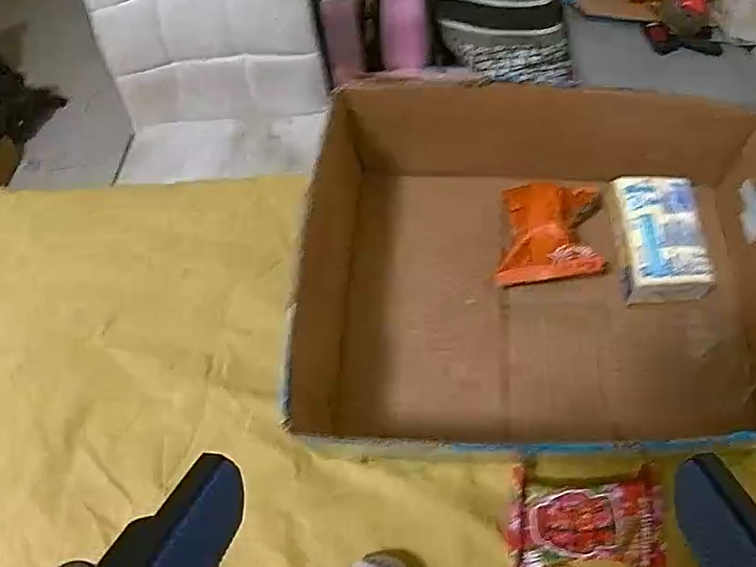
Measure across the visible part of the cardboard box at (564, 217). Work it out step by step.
Physical size ≈ 24.4 cm
Opposite edges: (560, 449), (567, 89)
Size in the image = √((567 - 560)² + (449 - 89)²) = 360 px
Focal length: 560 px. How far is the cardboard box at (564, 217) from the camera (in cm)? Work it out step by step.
Depth = focal length × physical size / size in the image = 560 × 24.4 / 360 = 38.0 cm
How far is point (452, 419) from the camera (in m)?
0.359
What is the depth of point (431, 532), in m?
0.329
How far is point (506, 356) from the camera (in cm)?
37.8
